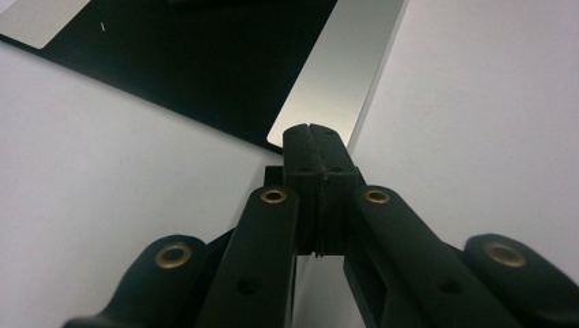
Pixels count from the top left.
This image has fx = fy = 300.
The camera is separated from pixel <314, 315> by 3.6 in.
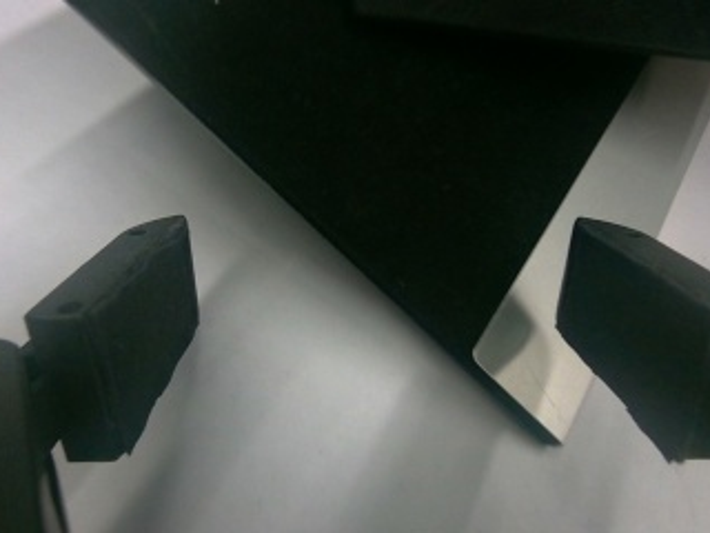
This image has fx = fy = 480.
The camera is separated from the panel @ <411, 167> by 4.2 in.
